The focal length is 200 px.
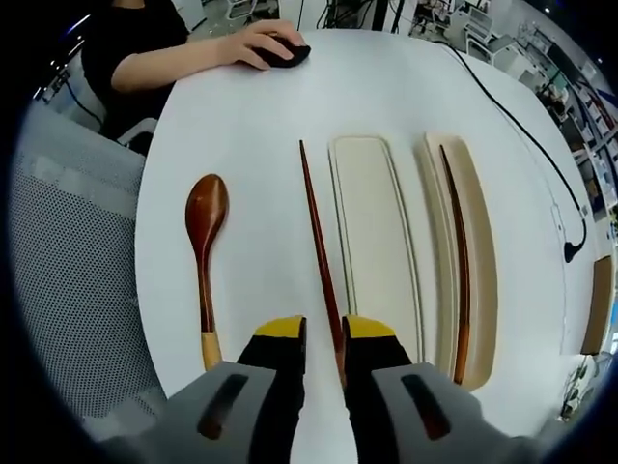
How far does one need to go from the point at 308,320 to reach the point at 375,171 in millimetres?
129

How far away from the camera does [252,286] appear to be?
138mm

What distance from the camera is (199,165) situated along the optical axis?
16.7 cm

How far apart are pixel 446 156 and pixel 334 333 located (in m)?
0.18

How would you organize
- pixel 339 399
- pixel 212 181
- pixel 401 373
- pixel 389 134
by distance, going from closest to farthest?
pixel 401 373
pixel 339 399
pixel 212 181
pixel 389 134

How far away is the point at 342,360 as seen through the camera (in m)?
0.12

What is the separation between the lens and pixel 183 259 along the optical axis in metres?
0.14

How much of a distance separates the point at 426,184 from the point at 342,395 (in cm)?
19.0

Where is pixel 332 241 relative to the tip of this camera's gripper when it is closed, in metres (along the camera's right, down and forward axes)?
(-0.002, -0.045, 0.021)

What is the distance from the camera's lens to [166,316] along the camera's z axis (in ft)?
0.42

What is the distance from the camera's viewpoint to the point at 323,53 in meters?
0.23

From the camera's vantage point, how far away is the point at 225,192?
0.503ft

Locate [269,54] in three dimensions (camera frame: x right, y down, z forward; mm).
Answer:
(-63, -220, 187)

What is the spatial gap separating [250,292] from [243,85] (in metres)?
0.24

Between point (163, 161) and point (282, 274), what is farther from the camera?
point (163, 161)

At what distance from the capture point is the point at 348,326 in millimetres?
93

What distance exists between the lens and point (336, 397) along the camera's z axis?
115mm

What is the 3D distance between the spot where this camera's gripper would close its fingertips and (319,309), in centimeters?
1.4

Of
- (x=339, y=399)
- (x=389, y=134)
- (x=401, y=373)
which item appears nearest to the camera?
(x=401, y=373)

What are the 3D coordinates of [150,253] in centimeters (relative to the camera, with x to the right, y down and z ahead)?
(-15.9, 2.6, 14.2)

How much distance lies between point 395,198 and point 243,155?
0.451ft

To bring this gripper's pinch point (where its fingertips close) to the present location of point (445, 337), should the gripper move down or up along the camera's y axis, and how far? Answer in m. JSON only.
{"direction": "down", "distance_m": 0.033}

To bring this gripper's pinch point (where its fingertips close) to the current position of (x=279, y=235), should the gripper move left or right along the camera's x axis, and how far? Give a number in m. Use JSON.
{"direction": "left", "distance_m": 0.041}

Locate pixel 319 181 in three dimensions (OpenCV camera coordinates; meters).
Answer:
(0.000, -0.036, 0.162)

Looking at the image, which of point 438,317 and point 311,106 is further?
point 311,106

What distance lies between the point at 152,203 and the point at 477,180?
31.6cm
